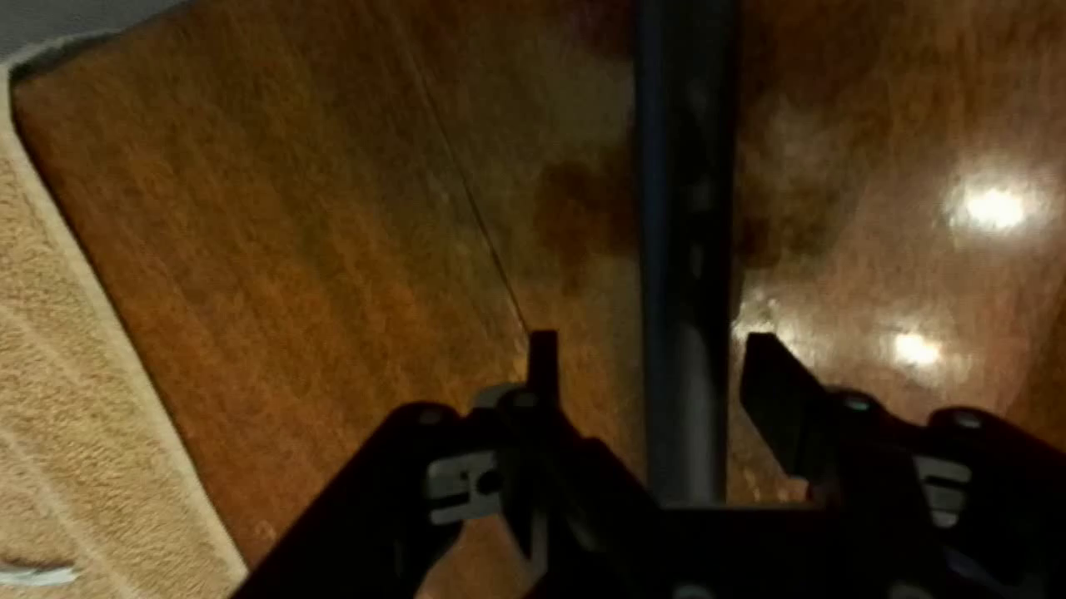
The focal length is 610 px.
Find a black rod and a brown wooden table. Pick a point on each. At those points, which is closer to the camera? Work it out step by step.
Black rod: at (688, 249), depth ~ 15.6 cm
Brown wooden table: at (333, 249), depth ~ 19.9 cm
Depths: 15.6 < 19.9
Answer: black rod
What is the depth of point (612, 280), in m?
0.19
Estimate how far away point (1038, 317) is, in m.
0.17
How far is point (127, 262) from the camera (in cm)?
21.4
